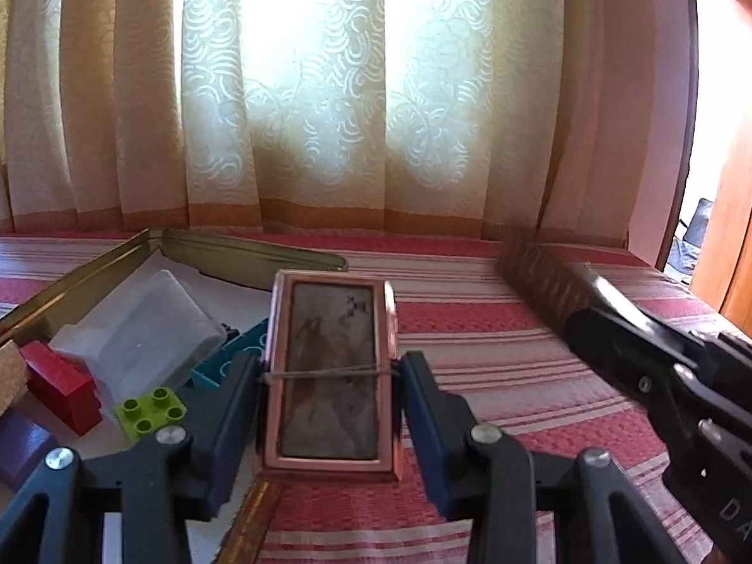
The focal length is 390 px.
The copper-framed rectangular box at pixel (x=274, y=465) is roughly 1.5 in across.
